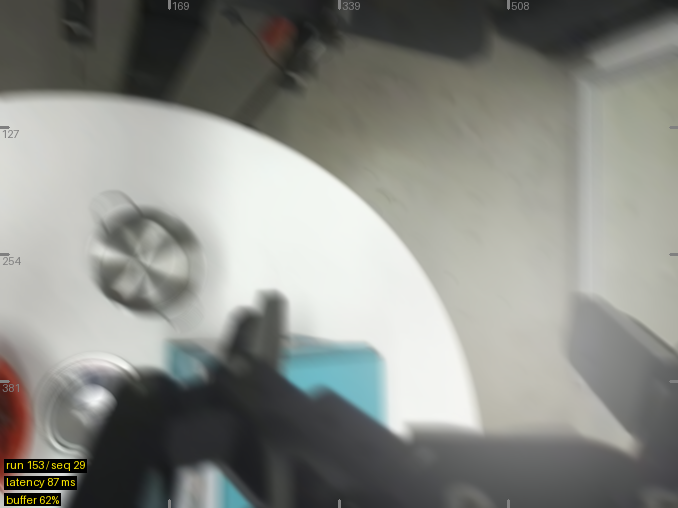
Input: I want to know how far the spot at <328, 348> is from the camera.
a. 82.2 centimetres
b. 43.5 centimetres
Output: b
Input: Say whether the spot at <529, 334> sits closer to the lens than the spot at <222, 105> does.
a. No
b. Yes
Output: a
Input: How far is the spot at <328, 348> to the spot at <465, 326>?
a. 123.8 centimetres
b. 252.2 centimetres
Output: a
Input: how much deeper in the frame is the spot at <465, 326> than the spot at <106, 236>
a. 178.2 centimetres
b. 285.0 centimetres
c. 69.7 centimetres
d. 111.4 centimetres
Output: d
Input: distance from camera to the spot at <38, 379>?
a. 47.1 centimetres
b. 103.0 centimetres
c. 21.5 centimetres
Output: a
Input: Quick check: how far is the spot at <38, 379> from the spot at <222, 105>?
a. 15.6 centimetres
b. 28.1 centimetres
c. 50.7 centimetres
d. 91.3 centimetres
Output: d
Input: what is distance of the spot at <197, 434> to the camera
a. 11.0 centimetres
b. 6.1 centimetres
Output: a
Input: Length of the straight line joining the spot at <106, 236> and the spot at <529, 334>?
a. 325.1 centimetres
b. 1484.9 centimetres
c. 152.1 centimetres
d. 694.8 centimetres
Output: c
